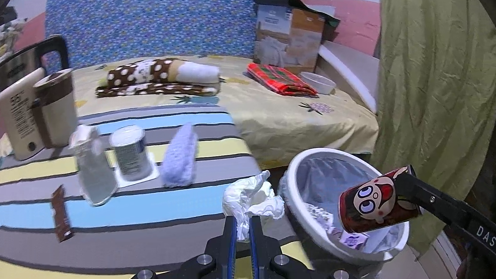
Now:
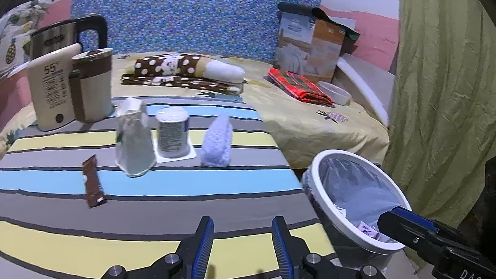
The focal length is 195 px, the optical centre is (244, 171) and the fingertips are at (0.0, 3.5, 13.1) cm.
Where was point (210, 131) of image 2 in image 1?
[171, 147]
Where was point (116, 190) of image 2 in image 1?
[81, 222]
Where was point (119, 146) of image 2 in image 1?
[79, 175]
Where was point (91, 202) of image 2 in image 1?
[60, 236]
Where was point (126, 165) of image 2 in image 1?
[89, 194]
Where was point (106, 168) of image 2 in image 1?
[72, 198]
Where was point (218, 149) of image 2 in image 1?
[177, 167]
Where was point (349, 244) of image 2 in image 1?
[329, 257]
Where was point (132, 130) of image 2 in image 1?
[84, 161]
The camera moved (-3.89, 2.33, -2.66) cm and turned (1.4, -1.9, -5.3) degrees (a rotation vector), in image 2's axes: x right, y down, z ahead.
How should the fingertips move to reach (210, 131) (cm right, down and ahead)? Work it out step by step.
In image 1: (171, 147)
Lens distortion: too large to triangulate
Depth by eye ≈ 28.0 cm
Right of the camera = (x - centre x) × depth / focal length = (210 - 244) × 28.0 / 195 = -4.9 cm
Down from the camera = (y - centre y) × depth / focal length = (131 - 171) × 28.0 / 195 = -5.7 cm
Offset = (right, down, depth) - fingertips = (-4.9, -5.7, 28.0) - (0.0, 3.5, 13.1) = (-4.9, -9.2, 14.9) cm
Between the fingers? no
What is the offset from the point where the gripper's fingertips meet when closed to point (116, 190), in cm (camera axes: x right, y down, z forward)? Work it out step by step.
In image 1: (81, 222)
Lens distortion: too large to triangulate
Depth by eye ≈ 19.7 cm
Right of the camera ≈ -15.5 cm
Down from the camera ≈ 2.3 cm
Offset = (right, down, depth) - fingertips = (-15.5, 2.3, 19.7) - (0.0, 3.5, 13.1) = (-15.5, -1.2, 6.6) cm
Between the fingers? no
